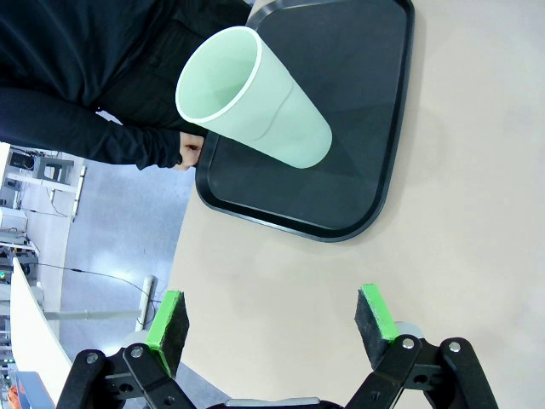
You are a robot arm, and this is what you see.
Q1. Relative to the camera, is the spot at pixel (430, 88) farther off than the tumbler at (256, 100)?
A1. yes

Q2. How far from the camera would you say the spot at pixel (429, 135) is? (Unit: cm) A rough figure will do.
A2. 27

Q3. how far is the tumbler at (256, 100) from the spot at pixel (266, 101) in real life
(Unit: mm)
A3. 11

